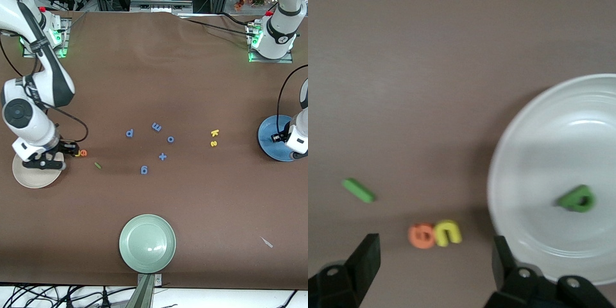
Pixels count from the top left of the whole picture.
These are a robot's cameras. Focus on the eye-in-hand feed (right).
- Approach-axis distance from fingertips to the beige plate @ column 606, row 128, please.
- about 8.0 cm
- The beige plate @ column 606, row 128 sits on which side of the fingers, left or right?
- right
